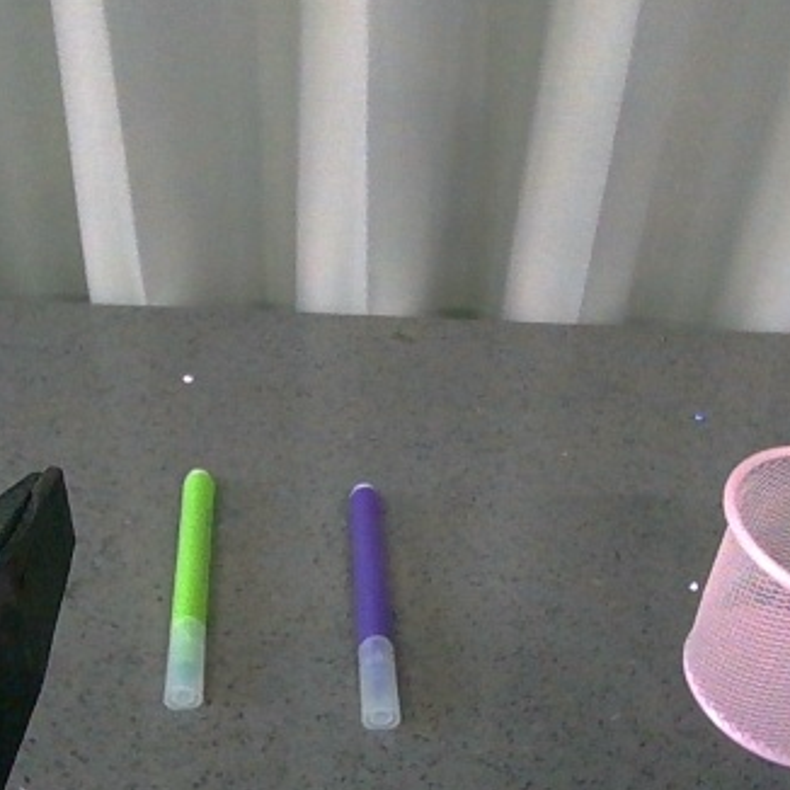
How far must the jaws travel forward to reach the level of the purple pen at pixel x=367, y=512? ~11 inches
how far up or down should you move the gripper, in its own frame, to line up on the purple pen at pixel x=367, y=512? Down: 10 inches
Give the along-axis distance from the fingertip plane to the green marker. ~9 inches
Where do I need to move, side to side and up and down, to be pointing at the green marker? Left: 3 inches and down: 10 inches
